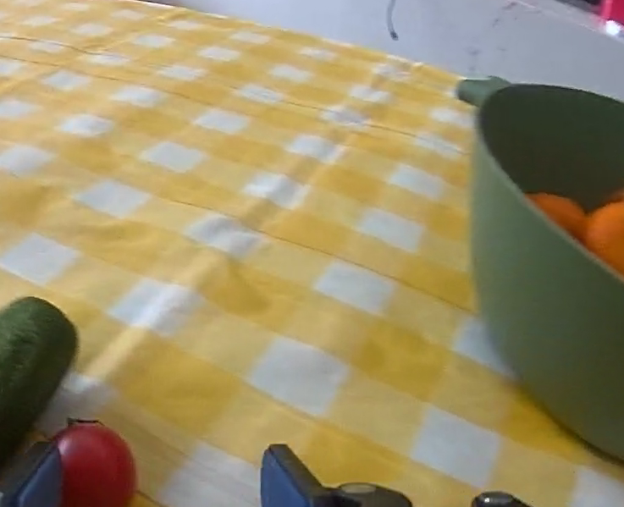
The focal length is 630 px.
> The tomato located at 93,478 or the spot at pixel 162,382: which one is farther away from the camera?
Comparing how far the tomato located at 93,478 and the spot at pixel 162,382 are from the camera, the farther is the spot at pixel 162,382.
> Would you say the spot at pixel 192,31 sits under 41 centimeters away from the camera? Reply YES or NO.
NO.
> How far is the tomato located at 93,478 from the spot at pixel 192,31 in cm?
The distance from the tomato located at 93,478 to the spot at pixel 192,31 is 45.6 centimeters.
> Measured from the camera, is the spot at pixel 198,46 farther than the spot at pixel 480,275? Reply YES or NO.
YES.
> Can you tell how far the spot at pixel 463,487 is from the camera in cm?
From the lens, the spot at pixel 463,487 is about 19.5 centimeters away.
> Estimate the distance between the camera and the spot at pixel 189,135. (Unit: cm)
The depth of the spot at pixel 189,135 is 36.2 centimeters.
